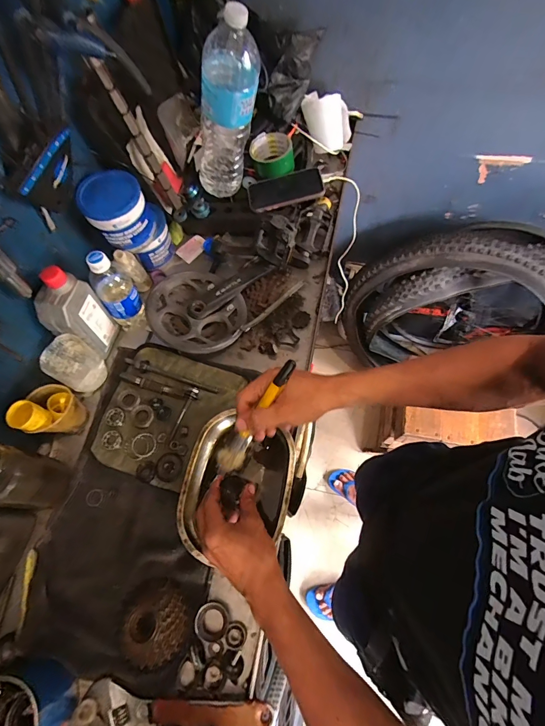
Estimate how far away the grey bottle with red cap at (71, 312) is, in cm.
59.9
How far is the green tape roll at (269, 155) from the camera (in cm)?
75.8
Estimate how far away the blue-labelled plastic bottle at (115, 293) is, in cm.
63.7
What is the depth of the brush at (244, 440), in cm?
44.4
